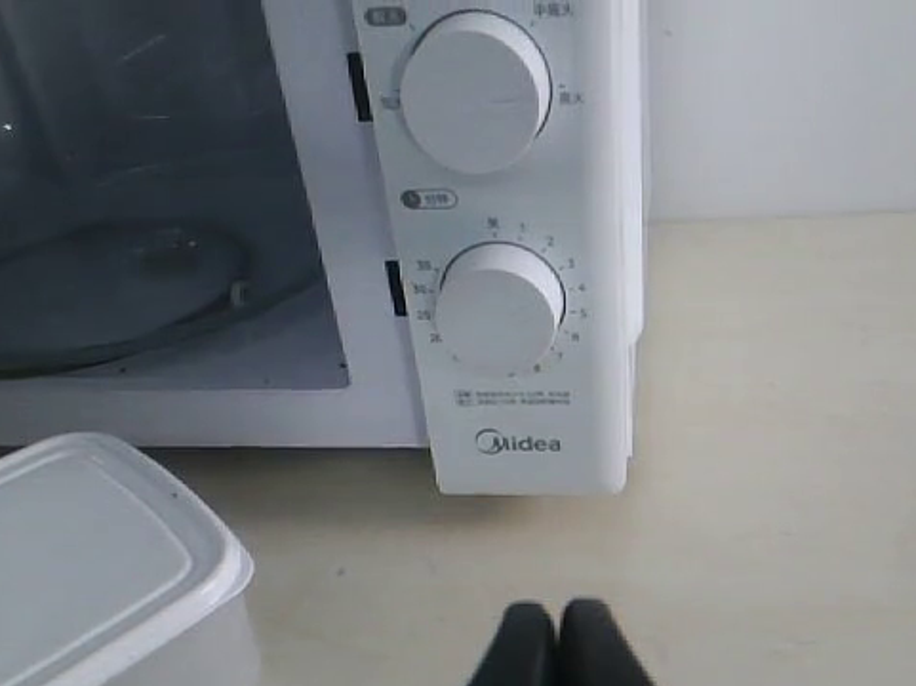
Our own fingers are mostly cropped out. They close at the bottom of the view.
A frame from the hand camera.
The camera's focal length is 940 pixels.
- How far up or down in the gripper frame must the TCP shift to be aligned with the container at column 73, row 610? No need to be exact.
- 94 mm down
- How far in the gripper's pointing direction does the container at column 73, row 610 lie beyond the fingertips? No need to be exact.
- 167 mm
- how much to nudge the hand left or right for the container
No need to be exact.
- 156 mm left
